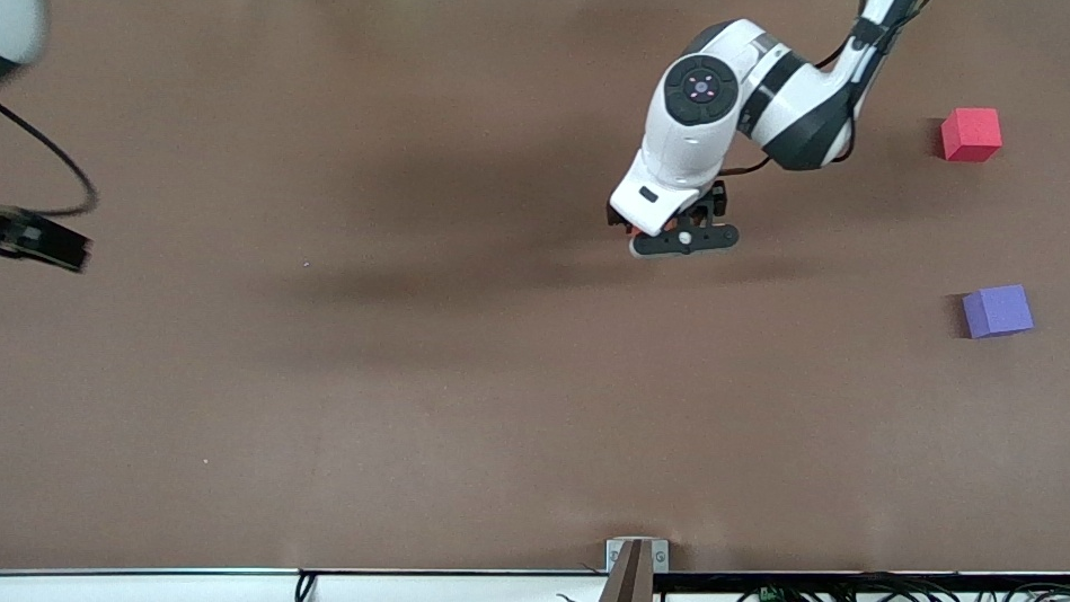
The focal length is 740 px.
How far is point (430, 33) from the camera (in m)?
1.245
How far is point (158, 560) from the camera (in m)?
0.970
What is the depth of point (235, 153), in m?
1.176
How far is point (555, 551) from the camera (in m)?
0.968
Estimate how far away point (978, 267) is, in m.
1.090
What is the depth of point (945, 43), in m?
1.219
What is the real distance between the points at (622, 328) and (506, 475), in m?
0.252
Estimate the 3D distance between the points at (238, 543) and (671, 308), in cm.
65.4
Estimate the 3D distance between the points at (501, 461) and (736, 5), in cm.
80.8
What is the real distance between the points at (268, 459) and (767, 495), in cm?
67.7
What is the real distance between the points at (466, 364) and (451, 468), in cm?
13.9
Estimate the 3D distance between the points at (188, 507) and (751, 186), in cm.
90.1
